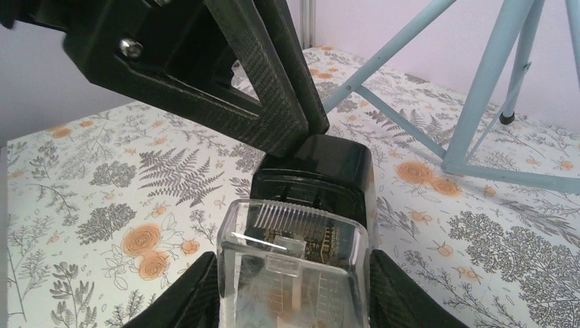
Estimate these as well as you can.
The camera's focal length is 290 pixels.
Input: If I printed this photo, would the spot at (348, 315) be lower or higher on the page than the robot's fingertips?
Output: lower
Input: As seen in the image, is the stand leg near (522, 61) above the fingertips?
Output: yes
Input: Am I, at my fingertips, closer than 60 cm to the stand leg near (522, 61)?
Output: yes
